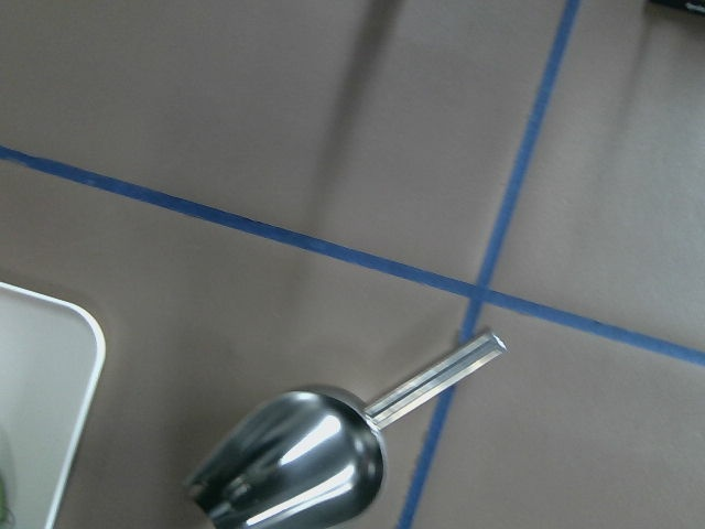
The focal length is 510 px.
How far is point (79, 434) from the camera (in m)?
0.367
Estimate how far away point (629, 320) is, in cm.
36.9
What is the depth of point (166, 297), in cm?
36.6
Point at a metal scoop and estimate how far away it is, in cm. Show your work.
Location: (300, 465)
Edges: (337, 389), (371, 501)
Size in the image = √((371 - 337)² + (501 - 389)²) = 117 px
Physical size ≈ 7.7 cm
Distance from the camera = focal length × physical size / size in the image = 510 × 7.7 / 117 = 33.6 cm
